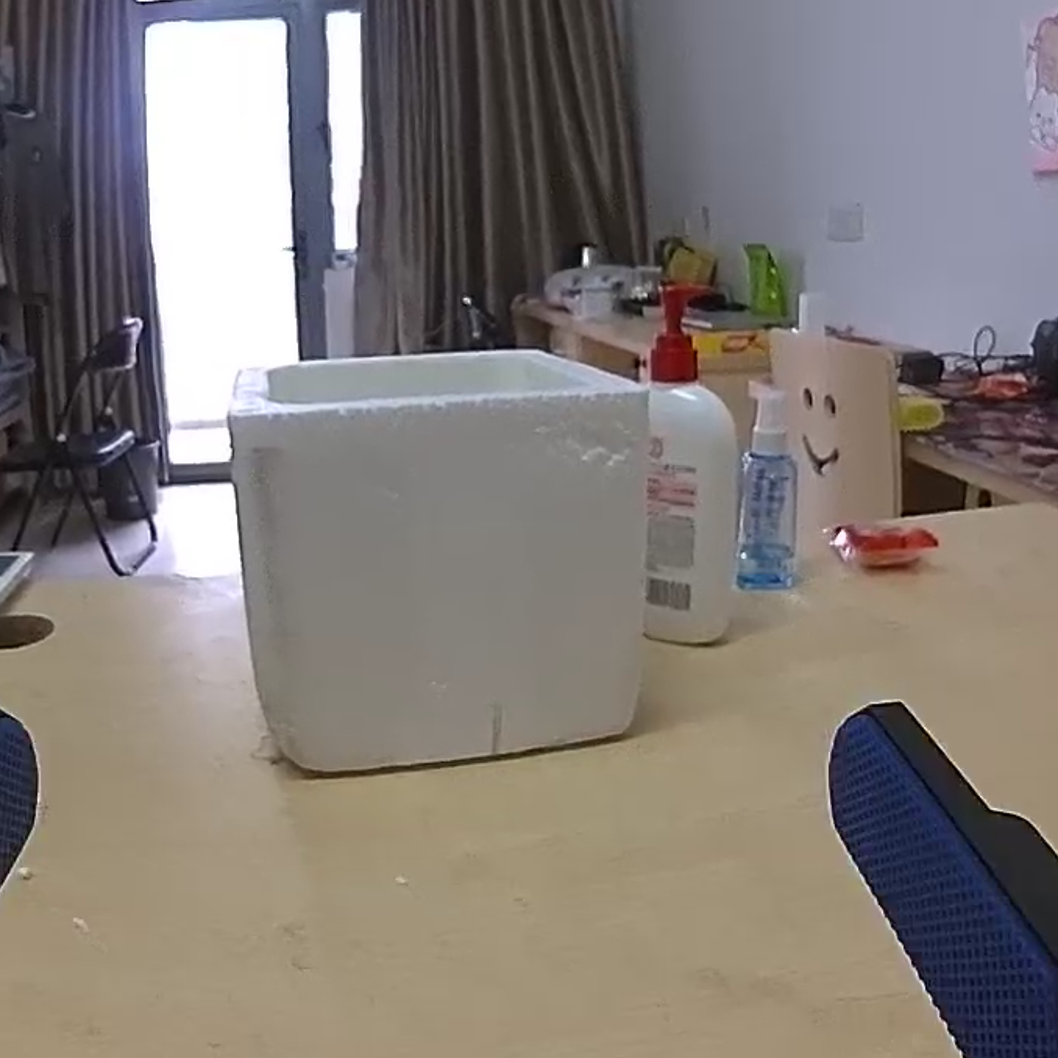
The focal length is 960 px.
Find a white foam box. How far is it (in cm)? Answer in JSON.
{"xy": [443, 556], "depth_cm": 38.6}
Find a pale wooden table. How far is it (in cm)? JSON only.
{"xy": [425, 1032], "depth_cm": 24.6}
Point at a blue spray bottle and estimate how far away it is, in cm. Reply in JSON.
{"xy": [768, 493], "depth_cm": 59.1}
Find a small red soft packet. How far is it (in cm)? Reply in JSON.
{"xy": [885, 543], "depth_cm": 60.7}
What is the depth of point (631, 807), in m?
0.365
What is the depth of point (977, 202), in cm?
162.4
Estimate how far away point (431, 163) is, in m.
3.669
